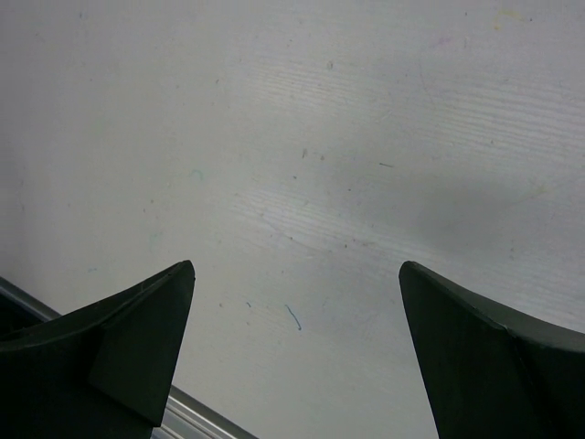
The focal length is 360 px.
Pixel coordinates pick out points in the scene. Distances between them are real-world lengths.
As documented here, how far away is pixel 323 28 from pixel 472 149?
13.3 centimetres

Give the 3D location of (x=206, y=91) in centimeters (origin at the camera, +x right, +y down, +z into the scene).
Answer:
(-8.0, -11.3, 30.4)

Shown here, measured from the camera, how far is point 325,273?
281 millimetres

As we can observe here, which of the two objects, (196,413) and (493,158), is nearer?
(493,158)

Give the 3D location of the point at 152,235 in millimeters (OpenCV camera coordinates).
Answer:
(-147, 10, 358)

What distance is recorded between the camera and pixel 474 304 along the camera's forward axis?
9.9 cm

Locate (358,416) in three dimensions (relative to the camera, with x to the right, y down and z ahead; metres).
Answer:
(0.047, 0.154, 0.288)

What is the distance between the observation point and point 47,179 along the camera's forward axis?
16.58 inches

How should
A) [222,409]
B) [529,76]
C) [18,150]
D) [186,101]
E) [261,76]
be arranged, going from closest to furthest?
[529,76]
[261,76]
[186,101]
[222,409]
[18,150]

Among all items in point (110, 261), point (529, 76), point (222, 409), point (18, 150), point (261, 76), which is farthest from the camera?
point (18, 150)

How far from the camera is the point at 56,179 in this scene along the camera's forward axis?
41.4 centimetres

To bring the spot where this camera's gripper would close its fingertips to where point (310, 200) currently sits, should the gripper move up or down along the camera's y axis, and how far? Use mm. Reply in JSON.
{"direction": "up", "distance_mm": 37}

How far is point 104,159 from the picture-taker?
372 millimetres

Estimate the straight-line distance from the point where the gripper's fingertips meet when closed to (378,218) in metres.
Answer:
0.12

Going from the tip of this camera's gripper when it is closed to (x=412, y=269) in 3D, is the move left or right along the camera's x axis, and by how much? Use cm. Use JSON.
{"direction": "right", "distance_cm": 4.4}

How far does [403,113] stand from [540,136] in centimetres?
8.1

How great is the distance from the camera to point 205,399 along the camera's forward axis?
1.187 ft

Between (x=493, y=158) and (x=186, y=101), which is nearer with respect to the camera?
(x=493, y=158)

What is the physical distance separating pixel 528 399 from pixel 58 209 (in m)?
0.48

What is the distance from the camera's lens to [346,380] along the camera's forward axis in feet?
0.94

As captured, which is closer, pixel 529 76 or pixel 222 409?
pixel 529 76

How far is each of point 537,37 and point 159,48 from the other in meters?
0.29

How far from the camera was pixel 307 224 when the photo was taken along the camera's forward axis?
0.28 metres

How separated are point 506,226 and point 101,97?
38.2 centimetres

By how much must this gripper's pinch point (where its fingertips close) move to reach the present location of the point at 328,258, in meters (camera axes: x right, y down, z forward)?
(0.024, 0.008, 0.128)

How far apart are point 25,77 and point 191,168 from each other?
0.870ft

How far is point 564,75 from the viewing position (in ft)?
0.65
